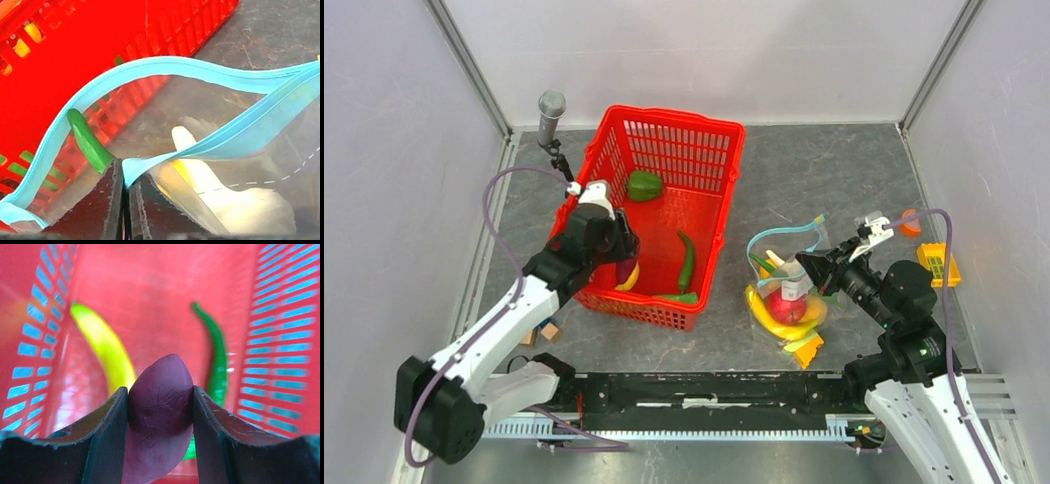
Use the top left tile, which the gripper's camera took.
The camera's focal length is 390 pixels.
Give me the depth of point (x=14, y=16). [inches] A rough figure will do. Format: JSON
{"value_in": 9}
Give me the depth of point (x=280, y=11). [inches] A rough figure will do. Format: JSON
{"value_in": 19}
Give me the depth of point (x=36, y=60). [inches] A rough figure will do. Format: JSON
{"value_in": 11}
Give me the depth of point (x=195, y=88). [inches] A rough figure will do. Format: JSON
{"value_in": 17}
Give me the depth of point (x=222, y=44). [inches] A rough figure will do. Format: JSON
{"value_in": 19}
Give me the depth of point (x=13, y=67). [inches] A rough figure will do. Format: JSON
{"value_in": 10}
